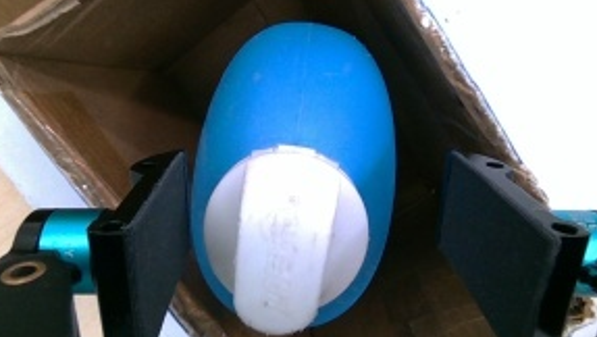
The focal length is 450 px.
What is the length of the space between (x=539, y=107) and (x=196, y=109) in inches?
8.05

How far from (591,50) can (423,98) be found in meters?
0.18

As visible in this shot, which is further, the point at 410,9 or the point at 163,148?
the point at 163,148

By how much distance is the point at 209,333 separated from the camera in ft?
0.41

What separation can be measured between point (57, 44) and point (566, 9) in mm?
268

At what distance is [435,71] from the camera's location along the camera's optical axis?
0.12 m

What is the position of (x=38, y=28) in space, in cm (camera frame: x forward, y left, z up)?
(11.6, 6.9, 3.7)

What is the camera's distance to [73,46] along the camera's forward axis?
0.14 m

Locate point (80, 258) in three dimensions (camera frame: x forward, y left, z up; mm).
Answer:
(75, 37, -15)

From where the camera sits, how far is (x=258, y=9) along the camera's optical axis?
26.5 centimetres

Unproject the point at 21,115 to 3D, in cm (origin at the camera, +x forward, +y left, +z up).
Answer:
(11.6, 7.3, 1.4)

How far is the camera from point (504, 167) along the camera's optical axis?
96 mm

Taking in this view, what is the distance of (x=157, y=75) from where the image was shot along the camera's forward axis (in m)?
0.25

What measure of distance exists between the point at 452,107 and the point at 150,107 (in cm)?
13.9

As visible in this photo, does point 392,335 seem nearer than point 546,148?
Yes

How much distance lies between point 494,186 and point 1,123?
0.31 m

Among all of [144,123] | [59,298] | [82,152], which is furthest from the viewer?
[144,123]

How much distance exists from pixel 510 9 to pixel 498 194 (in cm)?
22.3

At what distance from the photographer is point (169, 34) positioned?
0.680ft

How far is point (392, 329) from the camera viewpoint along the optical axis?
166mm

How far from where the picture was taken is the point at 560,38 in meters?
0.27

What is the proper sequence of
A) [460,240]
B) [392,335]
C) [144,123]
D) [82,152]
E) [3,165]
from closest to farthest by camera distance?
[460,240], [82,152], [392,335], [144,123], [3,165]

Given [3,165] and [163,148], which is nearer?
[163,148]
